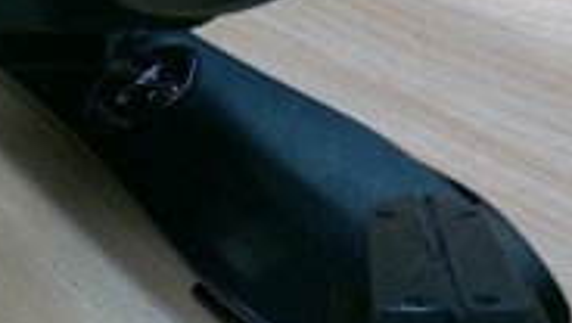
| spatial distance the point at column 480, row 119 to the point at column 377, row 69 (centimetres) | 3.2 |
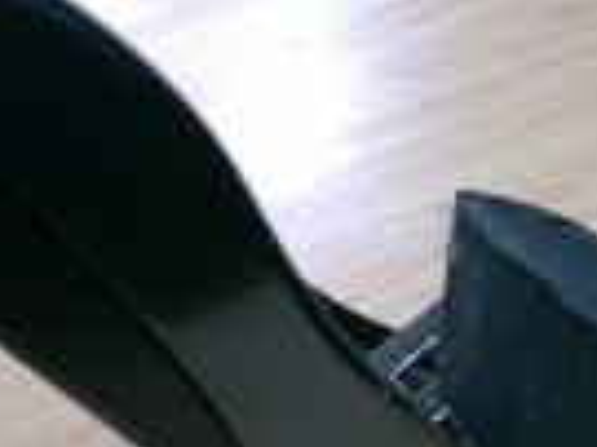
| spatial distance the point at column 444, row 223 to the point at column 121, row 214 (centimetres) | 30.5 |
